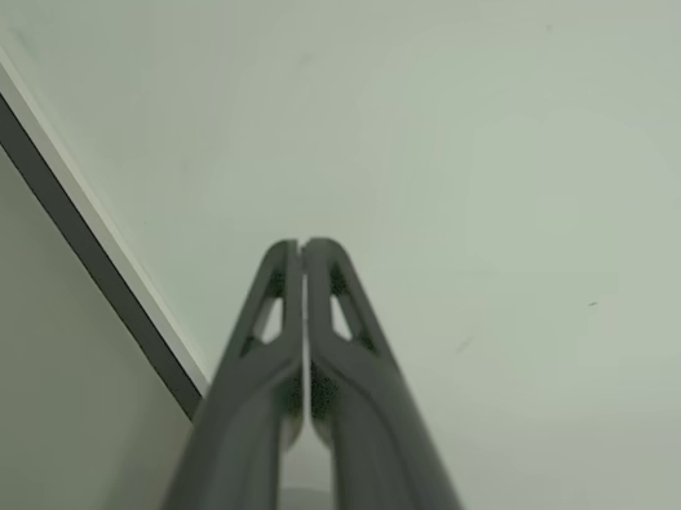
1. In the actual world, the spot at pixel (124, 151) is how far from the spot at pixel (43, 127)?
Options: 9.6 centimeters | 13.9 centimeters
9.6 centimeters
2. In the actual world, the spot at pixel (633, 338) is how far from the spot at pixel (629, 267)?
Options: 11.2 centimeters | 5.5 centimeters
11.2 centimeters
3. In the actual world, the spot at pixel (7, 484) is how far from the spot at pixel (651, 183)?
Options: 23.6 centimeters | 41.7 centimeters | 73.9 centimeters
73.9 centimeters
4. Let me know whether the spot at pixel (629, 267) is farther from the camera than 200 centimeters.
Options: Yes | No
No
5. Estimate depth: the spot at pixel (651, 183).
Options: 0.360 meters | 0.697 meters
0.697 meters
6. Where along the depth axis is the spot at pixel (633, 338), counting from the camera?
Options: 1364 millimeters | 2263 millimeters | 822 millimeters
822 millimeters
